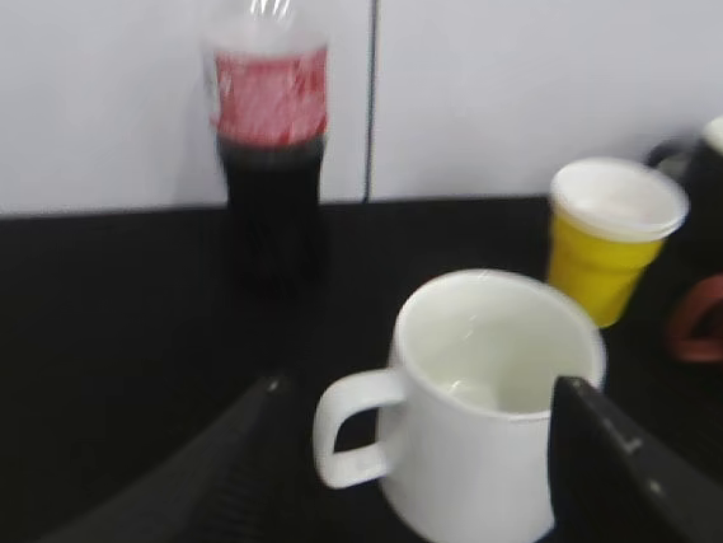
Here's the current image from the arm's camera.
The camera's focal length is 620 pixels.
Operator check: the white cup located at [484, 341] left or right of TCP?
right

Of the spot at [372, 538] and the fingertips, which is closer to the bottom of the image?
the spot at [372, 538]

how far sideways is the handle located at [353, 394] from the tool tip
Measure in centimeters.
left 2.2 cm

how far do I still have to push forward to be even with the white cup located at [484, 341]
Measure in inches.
6.1 in

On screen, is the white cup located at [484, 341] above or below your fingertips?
above

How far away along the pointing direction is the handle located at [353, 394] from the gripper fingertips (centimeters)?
9.3 cm

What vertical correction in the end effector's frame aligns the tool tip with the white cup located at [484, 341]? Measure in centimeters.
down 6.5 cm

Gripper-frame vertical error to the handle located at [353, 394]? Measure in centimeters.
down 5.3 cm

